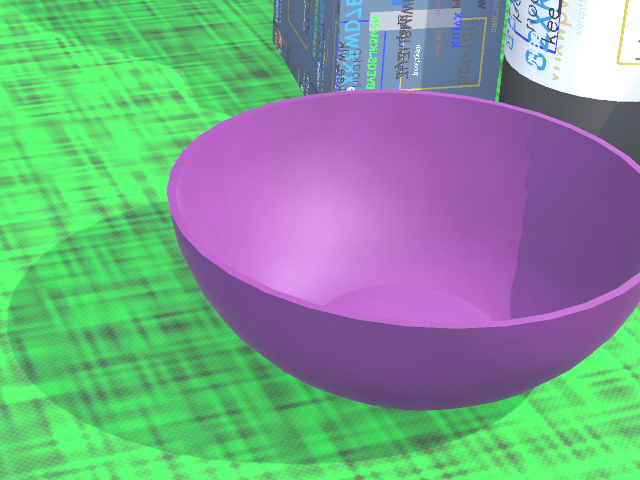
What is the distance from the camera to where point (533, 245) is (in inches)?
22.57

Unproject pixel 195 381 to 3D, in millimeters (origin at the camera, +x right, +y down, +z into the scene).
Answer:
(-42, 47, 523)

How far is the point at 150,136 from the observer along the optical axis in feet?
2.242

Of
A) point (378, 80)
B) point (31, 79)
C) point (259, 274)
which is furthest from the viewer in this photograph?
point (31, 79)

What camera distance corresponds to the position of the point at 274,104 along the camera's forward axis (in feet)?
1.884

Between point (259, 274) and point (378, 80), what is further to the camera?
point (378, 80)

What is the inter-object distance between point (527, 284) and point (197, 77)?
0.239 m

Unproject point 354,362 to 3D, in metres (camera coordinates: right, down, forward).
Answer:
(0.010, 0.036, 0.462)

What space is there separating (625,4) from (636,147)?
6.4 cm

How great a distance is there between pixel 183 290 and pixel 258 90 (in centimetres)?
18.3

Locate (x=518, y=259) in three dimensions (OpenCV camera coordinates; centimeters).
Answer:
(7.3, 0.7, 57.5)

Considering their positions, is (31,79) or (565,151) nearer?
(565,151)

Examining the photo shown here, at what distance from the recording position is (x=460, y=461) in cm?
49.1

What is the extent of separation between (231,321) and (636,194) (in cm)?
15.2

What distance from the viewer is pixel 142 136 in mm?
683

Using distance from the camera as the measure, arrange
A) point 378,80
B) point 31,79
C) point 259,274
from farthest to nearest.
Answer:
point 31,79
point 378,80
point 259,274

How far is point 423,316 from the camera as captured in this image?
0.558m

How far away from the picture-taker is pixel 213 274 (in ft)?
1.563

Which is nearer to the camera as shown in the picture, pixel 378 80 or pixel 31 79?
pixel 378 80

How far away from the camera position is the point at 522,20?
0.653m

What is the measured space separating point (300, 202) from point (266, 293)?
0.416 ft

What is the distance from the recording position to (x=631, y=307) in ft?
1.585

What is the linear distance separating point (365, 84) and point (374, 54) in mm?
14
